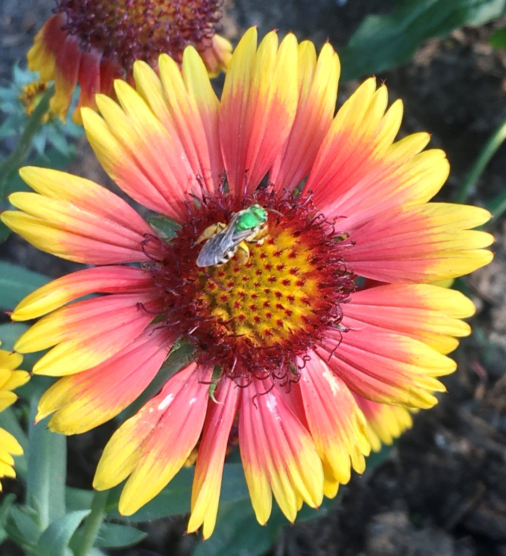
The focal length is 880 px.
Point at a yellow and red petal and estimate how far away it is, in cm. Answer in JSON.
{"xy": [256, 107], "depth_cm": 11.7}
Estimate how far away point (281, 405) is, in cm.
12.3
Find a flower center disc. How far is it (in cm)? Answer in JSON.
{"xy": [256, 288], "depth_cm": 11.7}
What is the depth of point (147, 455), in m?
0.110
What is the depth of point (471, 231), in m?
0.119
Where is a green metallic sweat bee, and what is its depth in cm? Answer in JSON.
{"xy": [232, 236], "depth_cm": 11.0}
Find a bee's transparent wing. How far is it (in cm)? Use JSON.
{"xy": [220, 244], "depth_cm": 11.0}
